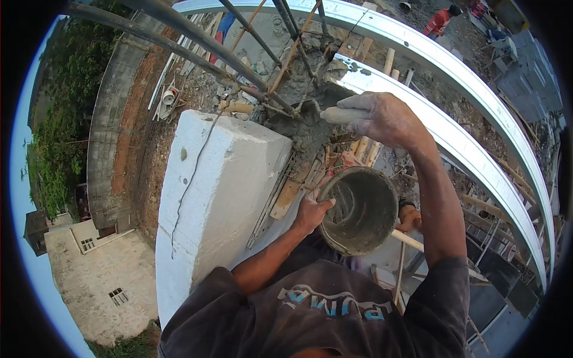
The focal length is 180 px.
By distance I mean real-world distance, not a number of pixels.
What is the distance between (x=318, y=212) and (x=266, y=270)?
0.598 ft

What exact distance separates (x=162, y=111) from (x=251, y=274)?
5140 mm

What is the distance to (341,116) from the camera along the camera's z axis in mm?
302

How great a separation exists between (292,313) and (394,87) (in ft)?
1.427

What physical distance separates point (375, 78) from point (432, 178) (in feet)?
0.749

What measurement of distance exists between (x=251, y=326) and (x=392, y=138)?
31.0 centimetres

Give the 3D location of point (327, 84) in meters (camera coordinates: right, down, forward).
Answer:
(0.074, -0.183, 0.340)

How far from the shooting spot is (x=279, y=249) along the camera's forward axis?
1.336 feet

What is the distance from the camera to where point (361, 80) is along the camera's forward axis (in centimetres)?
31.6

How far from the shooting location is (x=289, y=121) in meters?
0.437

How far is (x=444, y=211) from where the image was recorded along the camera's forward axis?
194 millimetres

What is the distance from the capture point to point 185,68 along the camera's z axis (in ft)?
12.742

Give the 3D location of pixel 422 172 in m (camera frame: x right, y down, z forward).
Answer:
(0.193, -0.002, 0.220)

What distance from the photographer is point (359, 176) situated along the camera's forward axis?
1.980ft

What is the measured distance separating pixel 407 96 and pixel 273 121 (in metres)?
0.322

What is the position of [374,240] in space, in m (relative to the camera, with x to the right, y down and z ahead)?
(0.273, 0.217, 0.529)

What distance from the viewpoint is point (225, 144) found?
7.68 inches

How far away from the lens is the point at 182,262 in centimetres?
23.8
